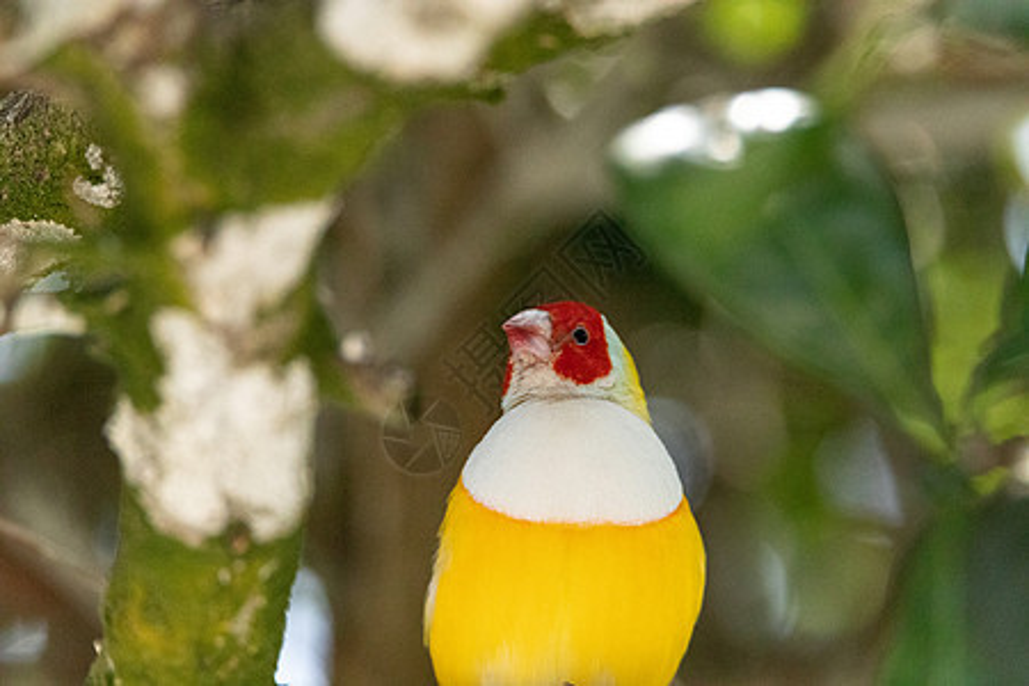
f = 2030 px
the green leaf at pixel (787, 241) grip opening: 4 cm
the green leaf at pixel (787, 241) depth estimate: 35 cm
